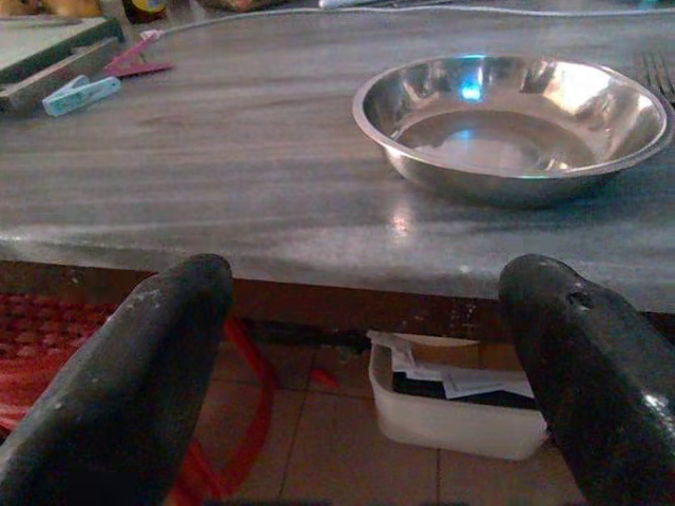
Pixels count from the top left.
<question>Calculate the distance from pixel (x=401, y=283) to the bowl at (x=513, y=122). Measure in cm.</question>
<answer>13.1 centimeters</answer>
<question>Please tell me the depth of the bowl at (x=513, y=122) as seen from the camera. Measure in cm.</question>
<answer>24.4 centimeters</answer>
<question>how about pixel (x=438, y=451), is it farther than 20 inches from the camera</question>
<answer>Yes</answer>
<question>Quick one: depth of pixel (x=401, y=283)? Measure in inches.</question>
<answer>7.0 inches</answer>
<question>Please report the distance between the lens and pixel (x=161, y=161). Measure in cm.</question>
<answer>25.4 centimeters</answer>
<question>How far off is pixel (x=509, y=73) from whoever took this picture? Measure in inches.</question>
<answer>10.0 inches</answer>
